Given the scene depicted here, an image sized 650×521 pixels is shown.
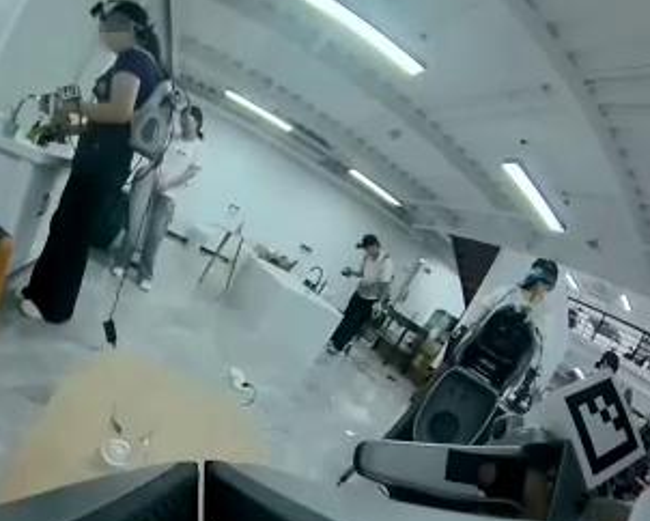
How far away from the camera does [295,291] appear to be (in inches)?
119.08

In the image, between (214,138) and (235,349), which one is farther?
(214,138)

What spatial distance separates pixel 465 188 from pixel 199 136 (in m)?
3.75

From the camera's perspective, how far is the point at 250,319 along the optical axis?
3155mm

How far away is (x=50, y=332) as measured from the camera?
114.5 cm

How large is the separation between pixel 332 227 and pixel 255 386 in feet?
12.04

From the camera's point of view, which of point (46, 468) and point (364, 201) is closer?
point (46, 468)

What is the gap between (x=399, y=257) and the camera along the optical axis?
5.91m

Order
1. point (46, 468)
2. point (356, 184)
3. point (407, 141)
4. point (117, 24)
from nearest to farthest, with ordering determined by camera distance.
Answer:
1. point (46, 468)
2. point (117, 24)
3. point (407, 141)
4. point (356, 184)

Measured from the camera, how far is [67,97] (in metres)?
1.02

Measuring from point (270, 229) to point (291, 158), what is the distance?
114.1 centimetres

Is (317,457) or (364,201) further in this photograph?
(364,201)

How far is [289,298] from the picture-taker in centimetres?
299.9

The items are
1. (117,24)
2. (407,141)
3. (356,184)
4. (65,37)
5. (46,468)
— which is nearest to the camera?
(46,468)

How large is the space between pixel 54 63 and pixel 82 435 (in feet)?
8.74

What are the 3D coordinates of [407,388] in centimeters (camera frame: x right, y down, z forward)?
(127.8, 180.8, 479.4)

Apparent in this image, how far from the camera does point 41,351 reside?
99.4 centimetres

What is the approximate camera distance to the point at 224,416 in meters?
0.73

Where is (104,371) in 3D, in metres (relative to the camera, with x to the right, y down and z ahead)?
(-0.466, 0.243, 0.570)

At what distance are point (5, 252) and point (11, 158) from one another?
567 mm

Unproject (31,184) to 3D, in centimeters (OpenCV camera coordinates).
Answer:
(-117.2, -37.1, 98.5)

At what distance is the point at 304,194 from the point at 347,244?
41.95 inches

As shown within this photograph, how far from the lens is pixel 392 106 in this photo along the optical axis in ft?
11.90
